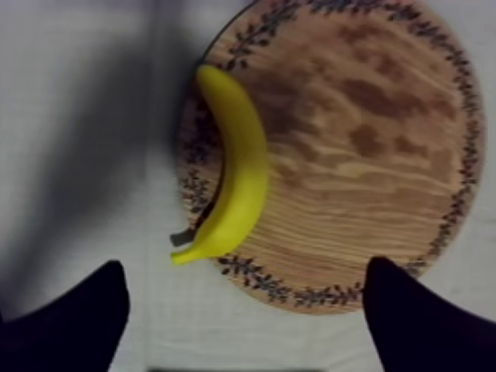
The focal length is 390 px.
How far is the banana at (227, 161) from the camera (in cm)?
27.9
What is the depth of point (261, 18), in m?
0.265
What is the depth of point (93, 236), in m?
0.285
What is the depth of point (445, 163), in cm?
34.8
